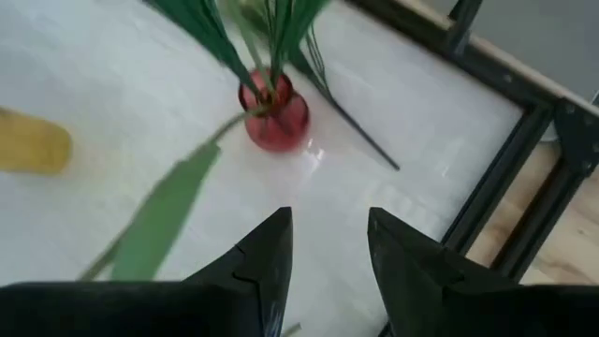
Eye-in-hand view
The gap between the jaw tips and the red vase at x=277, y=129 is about 0.196 meters.
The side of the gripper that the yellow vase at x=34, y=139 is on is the left.
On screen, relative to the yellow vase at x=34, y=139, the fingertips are lower.
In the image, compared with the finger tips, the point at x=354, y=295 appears lower.
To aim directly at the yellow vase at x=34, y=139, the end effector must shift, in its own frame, down.
